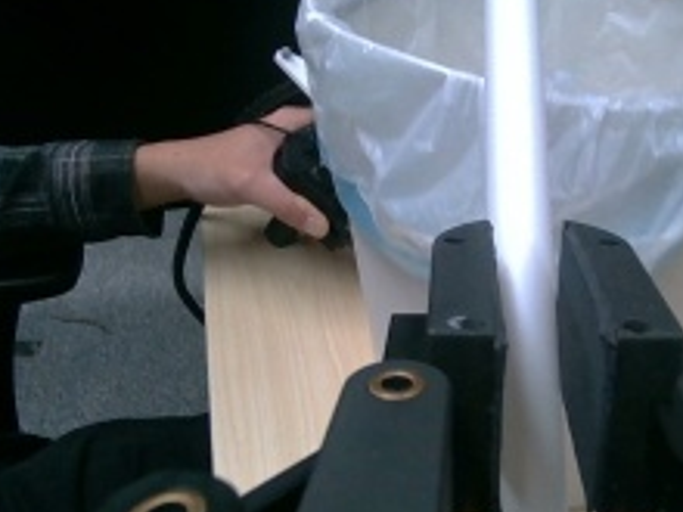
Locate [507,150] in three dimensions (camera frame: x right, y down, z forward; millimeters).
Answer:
(32, -20, 126)

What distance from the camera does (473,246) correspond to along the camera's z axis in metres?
0.100

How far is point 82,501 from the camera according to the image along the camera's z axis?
1.617ft

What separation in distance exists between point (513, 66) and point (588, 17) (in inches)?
9.68

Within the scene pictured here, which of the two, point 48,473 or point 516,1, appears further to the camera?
point 48,473

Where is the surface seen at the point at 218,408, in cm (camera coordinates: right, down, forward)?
(-7.1, 9.1, 43.0)

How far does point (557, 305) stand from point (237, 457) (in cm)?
32.8

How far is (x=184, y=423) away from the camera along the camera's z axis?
546 millimetres

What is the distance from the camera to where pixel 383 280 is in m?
0.320

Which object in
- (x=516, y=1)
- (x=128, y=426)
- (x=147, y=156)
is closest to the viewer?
(x=516, y=1)

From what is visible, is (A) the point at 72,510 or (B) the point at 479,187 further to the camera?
(A) the point at 72,510

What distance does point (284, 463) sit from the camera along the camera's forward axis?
394 millimetres

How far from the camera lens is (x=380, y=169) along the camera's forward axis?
247mm

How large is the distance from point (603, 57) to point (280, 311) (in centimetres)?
27.4

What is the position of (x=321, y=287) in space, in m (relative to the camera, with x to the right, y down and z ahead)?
(-0.013, 0.022, 0.505)

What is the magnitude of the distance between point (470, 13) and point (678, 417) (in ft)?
1.092

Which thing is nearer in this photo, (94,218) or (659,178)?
(659,178)

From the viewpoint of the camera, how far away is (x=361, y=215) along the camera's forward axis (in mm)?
295

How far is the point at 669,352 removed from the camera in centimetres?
6.9

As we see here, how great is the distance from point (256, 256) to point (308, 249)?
0.040 metres

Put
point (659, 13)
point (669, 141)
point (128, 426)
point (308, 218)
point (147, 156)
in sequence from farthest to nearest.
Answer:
point (128, 426), point (147, 156), point (308, 218), point (659, 13), point (669, 141)

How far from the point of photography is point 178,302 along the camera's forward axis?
1514 millimetres

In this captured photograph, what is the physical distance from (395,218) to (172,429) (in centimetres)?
35.8
